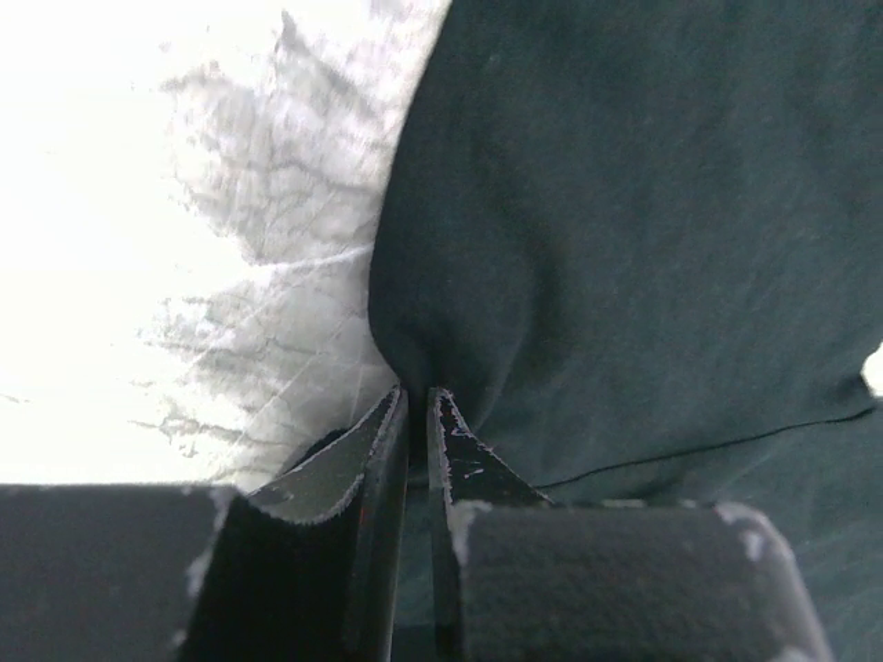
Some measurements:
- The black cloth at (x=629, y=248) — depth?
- About 0.158 metres
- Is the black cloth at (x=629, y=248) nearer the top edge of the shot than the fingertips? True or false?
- True
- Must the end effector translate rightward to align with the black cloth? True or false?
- True
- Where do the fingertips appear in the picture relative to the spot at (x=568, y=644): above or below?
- Above
